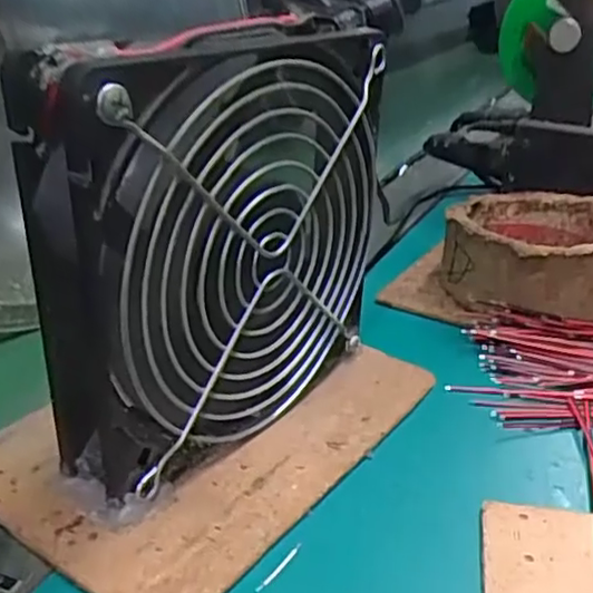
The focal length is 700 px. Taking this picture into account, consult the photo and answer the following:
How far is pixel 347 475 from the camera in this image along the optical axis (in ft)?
0.71

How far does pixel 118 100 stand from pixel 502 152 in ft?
0.92

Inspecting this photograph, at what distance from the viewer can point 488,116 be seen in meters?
0.45

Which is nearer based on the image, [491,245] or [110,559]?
[110,559]

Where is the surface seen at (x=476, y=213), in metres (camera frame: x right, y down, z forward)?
(0.090, -0.042, 0.350)

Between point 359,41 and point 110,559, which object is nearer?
point 110,559

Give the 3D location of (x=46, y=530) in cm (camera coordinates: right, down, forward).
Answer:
(-6.8, 6.4, 19.4)

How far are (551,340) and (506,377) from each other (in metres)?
0.03

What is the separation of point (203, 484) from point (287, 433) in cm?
3.5

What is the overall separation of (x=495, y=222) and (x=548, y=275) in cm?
7.7

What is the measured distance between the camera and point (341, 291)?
0.25 metres

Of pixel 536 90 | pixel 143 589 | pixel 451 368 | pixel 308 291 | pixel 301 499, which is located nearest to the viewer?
pixel 143 589

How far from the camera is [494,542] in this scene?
191 mm

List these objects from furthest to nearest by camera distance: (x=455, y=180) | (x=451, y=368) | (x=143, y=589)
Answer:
(x=455, y=180) > (x=451, y=368) > (x=143, y=589)

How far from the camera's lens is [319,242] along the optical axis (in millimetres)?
228

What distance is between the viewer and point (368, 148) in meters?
0.23

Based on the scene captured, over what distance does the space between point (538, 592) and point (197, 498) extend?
0.10 metres

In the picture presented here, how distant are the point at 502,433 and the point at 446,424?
0.02 meters

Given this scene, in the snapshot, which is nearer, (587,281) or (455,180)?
(587,281)

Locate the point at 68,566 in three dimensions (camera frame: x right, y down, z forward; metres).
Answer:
(-0.059, 0.070, 0.184)

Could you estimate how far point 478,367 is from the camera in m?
0.28

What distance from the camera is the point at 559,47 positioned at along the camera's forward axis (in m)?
0.34

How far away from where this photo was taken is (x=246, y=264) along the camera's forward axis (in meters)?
0.20
